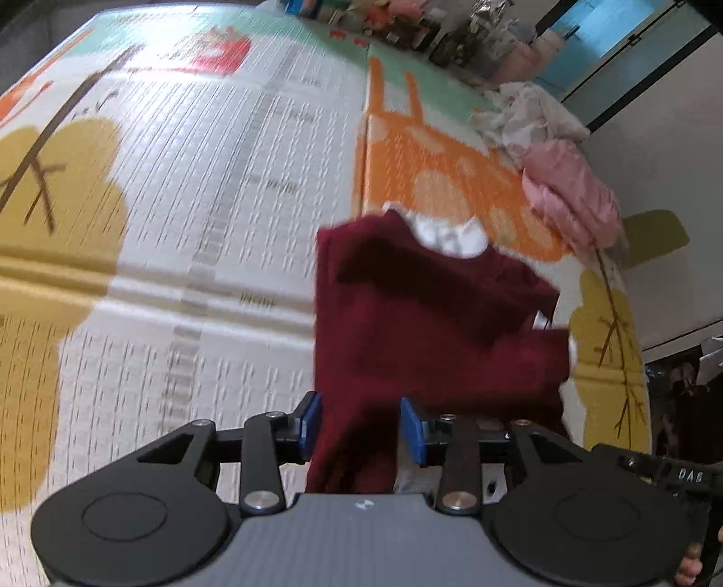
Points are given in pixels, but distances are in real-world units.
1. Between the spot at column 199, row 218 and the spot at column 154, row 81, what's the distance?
Around 22.3cm.
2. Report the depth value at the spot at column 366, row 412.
Around 19.3cm.
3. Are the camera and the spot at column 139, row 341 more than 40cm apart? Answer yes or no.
No.
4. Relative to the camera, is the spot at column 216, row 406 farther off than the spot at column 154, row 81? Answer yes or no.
No.
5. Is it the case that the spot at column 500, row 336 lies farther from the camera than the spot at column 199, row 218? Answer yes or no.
Yes.
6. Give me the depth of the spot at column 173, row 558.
Around 3.6cm.
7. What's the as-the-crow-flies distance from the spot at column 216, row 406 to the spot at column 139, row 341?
Around 6.9cm.
